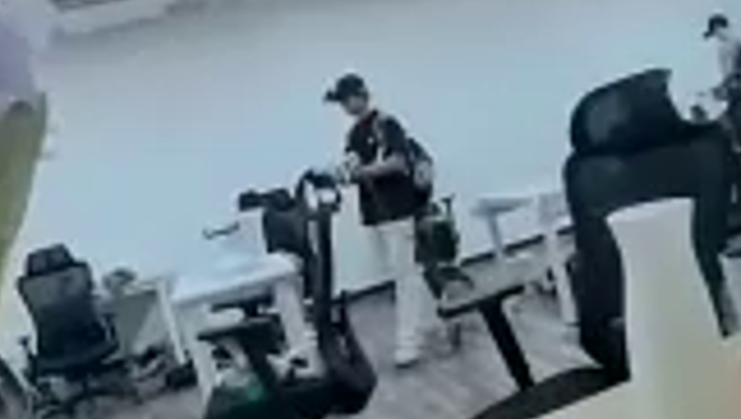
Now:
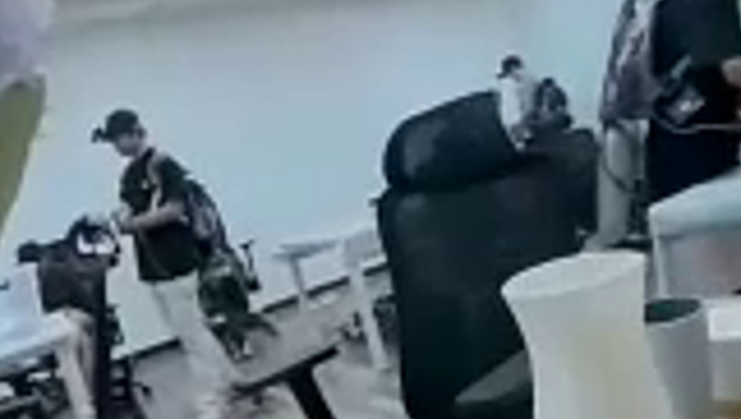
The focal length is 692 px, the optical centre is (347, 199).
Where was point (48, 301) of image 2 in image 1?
[270, 243]
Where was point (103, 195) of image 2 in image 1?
[332, 149]
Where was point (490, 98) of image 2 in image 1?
[664, 74]
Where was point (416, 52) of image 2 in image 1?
[624, 10]
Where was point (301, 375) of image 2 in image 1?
[492, 308]
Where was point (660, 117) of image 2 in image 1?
out of view
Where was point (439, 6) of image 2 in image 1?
out of view
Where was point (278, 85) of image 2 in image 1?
[479, 48]
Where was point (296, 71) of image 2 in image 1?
[497, 35]
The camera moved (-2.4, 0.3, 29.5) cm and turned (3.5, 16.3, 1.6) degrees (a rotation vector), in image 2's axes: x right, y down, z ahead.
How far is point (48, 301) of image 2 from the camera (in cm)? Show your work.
Match in image 1: (270, 243)
Lens distortion: too large to triangulate
Depth by eye ≈ 292.6 cm
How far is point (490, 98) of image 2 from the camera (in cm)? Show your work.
Match in image 1: (664, 74)
Lens distortion: too large to triangulate
Depth by eye ≈ 131.6 cm
